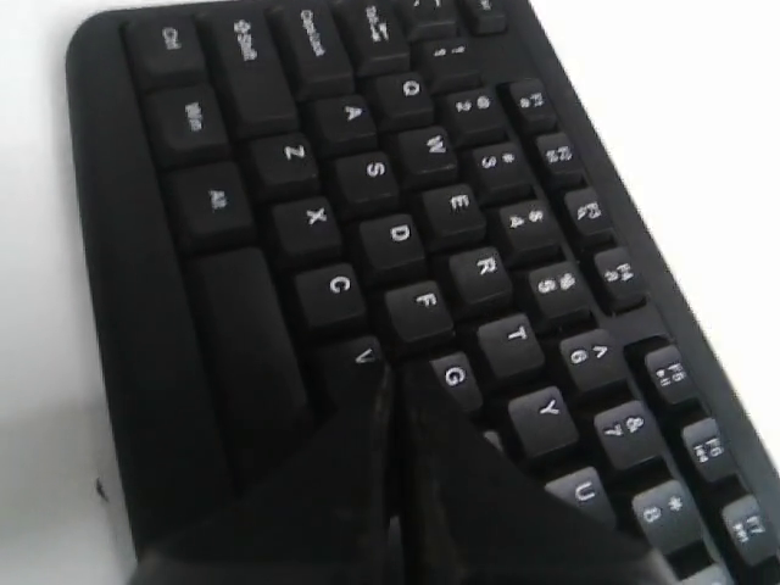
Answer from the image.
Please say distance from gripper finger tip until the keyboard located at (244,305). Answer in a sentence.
From the end effector fingertips to the keyboard located at (244,305) it is 1.8 in.

